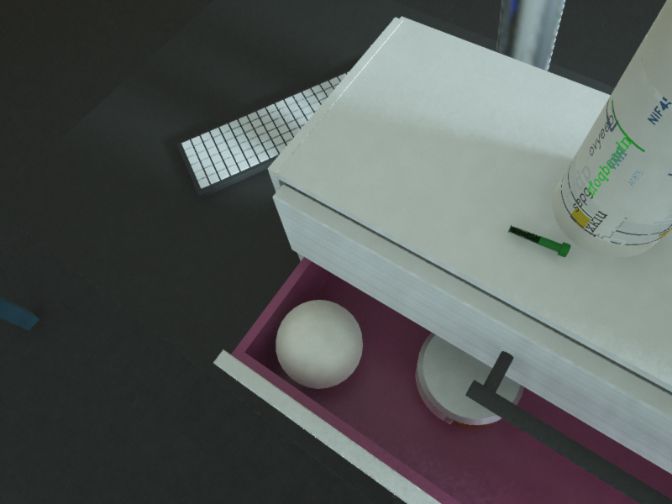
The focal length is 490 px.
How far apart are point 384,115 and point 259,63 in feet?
2.477

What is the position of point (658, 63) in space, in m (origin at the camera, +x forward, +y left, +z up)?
(0.179, -0.118, 0.069)

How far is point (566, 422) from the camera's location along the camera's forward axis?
39.9cm

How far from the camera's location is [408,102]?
33.0cm

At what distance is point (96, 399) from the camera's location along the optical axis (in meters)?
1.665

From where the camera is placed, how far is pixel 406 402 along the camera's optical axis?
416mm

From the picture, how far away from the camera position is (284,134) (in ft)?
2.915

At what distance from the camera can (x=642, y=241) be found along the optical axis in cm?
25.2

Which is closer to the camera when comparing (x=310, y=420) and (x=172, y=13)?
(x=310, y=420)

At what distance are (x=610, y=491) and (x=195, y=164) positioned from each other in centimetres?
76.4

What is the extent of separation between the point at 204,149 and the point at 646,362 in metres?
0.795

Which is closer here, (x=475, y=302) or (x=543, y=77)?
(x=475, y=302)

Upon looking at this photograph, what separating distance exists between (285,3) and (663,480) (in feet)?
3.489

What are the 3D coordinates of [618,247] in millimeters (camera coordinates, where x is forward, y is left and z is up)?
(260, -151, 2)

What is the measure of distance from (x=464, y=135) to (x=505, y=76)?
59mm

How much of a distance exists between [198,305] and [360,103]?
0.535 meters

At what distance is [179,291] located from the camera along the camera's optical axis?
0.789 meters

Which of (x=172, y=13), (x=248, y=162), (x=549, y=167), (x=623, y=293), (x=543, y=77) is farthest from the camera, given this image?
(x=172, y=13)

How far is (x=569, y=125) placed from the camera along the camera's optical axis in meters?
0.311

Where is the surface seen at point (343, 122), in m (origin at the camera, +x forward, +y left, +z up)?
(0.327, -0.005, 0.087)

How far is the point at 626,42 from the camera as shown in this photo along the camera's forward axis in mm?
2162

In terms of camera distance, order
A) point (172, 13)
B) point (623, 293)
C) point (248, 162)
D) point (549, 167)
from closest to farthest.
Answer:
point (623, 293), point (549, 167), point (248, 162), point (172, 13)
